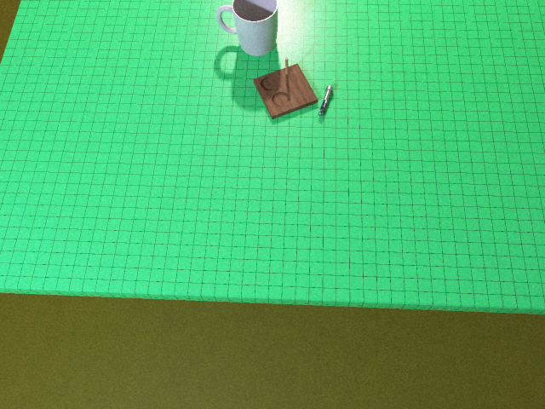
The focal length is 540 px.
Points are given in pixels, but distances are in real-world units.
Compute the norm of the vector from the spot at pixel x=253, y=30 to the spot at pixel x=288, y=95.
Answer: 118 millimeters
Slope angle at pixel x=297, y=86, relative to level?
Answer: 0 degrees
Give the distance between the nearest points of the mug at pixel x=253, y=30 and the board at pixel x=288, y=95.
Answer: 45 millimeters
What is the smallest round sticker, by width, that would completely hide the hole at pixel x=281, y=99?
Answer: 30 millimeters
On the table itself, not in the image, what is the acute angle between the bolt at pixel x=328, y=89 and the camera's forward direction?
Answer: 23 degrees
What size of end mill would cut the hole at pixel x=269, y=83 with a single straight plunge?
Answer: 29 millimeters
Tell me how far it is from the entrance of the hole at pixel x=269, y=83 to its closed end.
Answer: 6 millimeters
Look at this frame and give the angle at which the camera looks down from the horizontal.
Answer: 65 degrees
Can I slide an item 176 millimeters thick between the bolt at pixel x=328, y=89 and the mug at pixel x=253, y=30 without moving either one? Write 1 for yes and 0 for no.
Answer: 0
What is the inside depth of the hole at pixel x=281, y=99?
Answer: 3 millimeters
